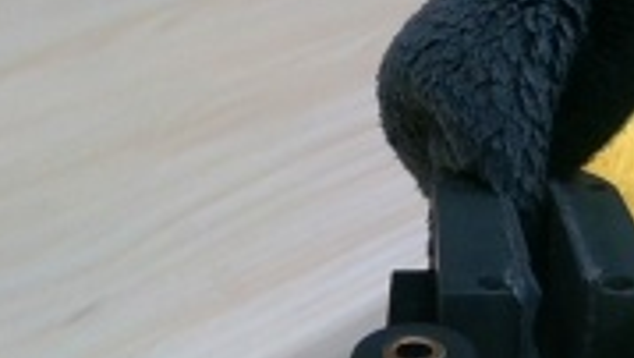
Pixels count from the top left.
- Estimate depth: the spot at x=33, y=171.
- 32 cm
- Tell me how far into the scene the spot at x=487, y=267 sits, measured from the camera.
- 8 cm
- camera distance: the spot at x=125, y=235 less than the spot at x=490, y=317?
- no
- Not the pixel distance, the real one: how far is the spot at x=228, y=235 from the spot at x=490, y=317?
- 22 cm
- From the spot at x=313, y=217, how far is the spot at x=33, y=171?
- 11 cm
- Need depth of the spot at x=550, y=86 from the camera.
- 10 cm
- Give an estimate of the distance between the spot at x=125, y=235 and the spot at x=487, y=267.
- 23 cm
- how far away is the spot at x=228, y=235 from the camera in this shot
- 29 cm
